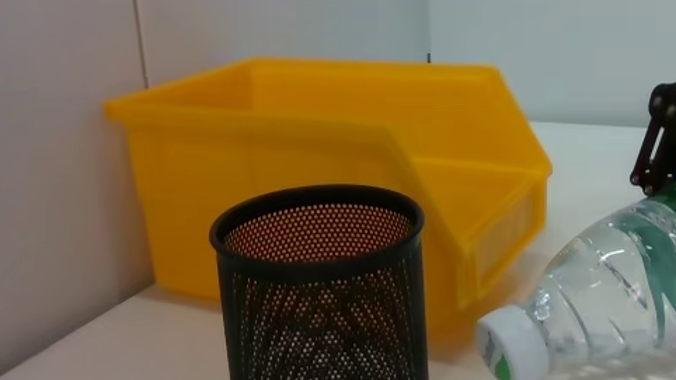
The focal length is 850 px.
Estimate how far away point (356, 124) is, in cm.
39.9
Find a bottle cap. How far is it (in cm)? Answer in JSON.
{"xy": [514, 348], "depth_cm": 32.3}
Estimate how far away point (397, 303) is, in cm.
31.4
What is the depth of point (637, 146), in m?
0.74
